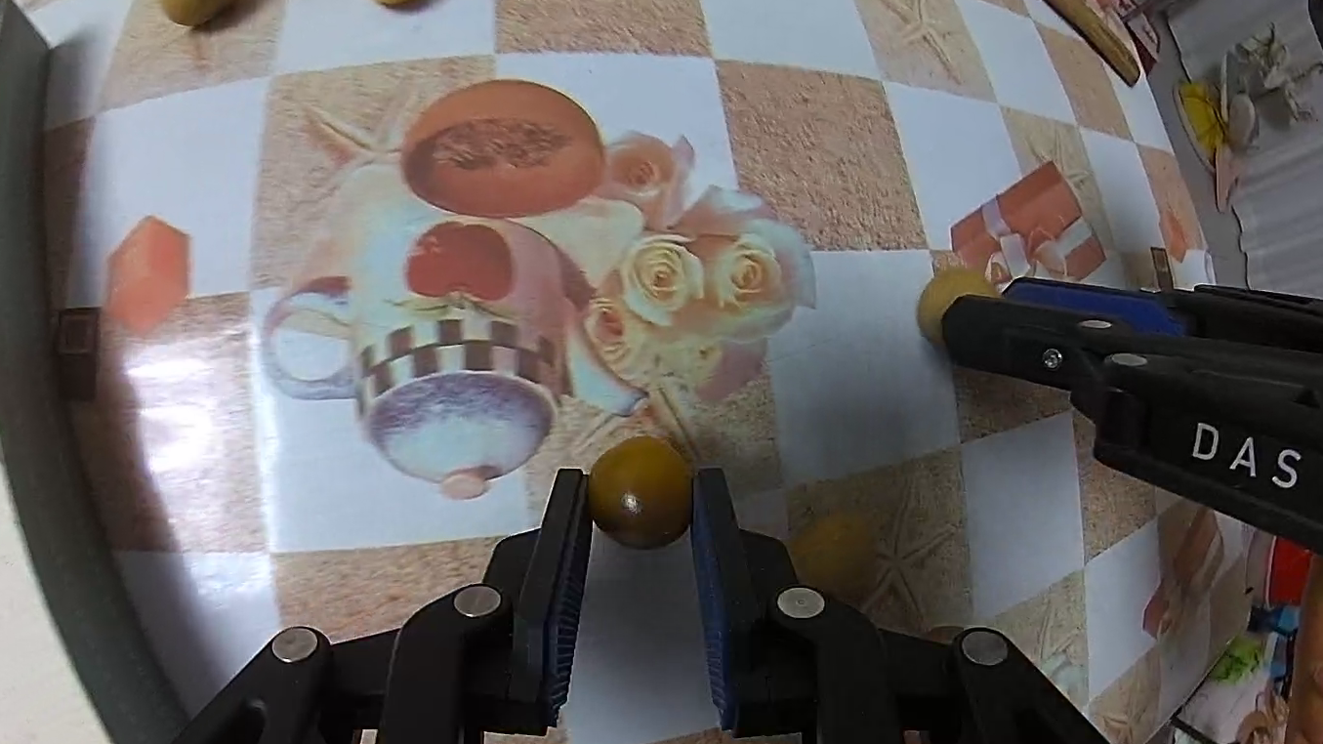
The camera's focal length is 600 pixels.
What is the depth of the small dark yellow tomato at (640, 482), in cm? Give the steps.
Real size: about 2.3 cm
Edge pixels: (640, 435), (640, 549)
Size in pixels = 549 - 435 = 114 px
Distance = focal length * real size / size in pixels = 600 * 2.3 / 114 = 12.1 cm
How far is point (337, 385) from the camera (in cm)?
12.9
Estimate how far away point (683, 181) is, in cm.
16.1
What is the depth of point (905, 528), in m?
0.159
